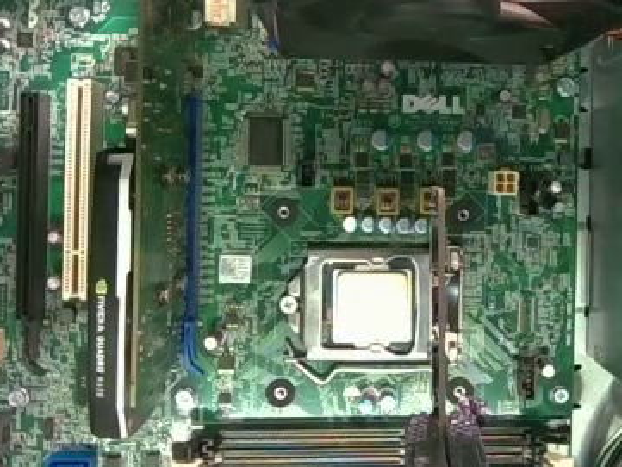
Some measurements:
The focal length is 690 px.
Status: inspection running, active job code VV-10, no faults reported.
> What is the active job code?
The active job code is VV-10.
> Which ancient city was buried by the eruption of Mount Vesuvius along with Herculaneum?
Pompeii
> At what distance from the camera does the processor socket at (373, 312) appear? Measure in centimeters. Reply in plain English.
28.5 cm.
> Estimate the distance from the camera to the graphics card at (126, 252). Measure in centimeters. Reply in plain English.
Its depth is about 22.2 cm.
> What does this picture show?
It shows the inside of a computer with its motherboard and bare processor exposed.
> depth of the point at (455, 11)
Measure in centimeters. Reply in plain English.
That's 16.8 cm.
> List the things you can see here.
I can see a motherboard, a processor in its socket, a graphics card, expansion slots, memory slots, capacitors and part of a gripper.
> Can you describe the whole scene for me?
The inside of a desktop computer is seen from above, with a green Dell motherboard filling most of the view. A silver processor sits in its metal socket frame, and an Nvidia Quadro graphics card stands to the left. A thin upright gripper part reaches in from the bottom, and long memory slots run along the lower edge.
